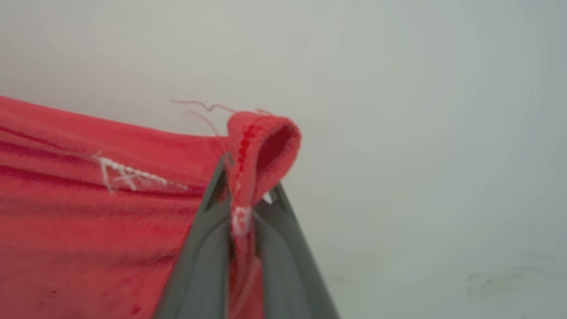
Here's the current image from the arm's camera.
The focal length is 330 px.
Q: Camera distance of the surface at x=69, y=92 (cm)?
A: 28.8
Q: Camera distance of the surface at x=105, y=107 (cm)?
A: 29.8
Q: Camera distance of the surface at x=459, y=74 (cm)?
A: 30.5
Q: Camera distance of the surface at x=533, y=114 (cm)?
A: 33.1
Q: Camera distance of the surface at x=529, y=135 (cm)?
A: 34.1
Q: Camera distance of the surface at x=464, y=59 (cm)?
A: 29.8
